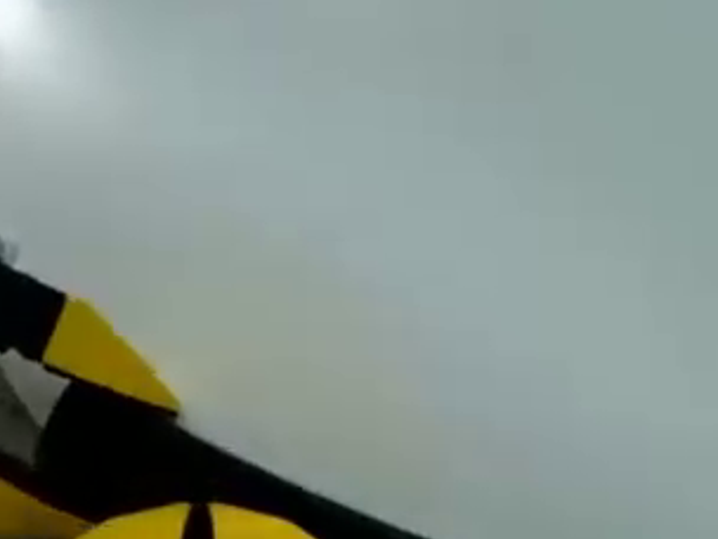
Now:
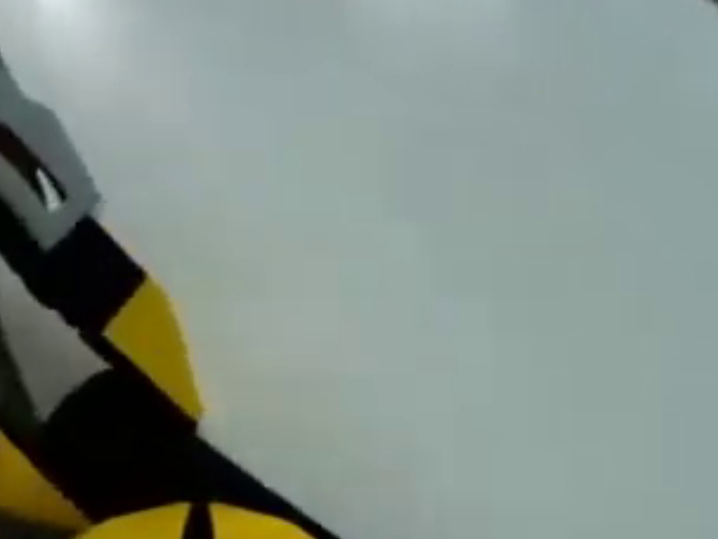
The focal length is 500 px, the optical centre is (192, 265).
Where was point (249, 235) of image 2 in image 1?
[211, 212]
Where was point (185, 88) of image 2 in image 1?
[124, 88]
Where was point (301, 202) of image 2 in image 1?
[255, 160]
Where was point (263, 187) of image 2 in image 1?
[216, 159]
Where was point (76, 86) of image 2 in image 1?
[28, 123]
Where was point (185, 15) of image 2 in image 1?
[111, 15]
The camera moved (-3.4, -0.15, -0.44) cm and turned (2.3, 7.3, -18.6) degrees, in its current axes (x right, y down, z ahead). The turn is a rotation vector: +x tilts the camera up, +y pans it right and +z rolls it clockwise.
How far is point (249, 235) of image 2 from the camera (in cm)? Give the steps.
In image 1: (211, 212)
Lens distortion: small
Without the rotation = (211, 212) rotated by (-2.3, -7.3, 18.6) degrees = (161, 230)
Shift in x = 161 - 249 = -88 px
Pixels from centre = 161 - 192 = -31 px
Depth = (focal length · move right - pixels from centre · move ahead) / shift = (500 · (-3.4) - (-31) · (-0.44)) / (-88) = (-1700 - 13.64) / (-88) = -1713.64 / (-88) = 19.5 cm
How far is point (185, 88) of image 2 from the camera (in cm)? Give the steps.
In image 1: (124, 88)
Lens distortion: too large to triangulate
Depth ≈ 25.9 cm
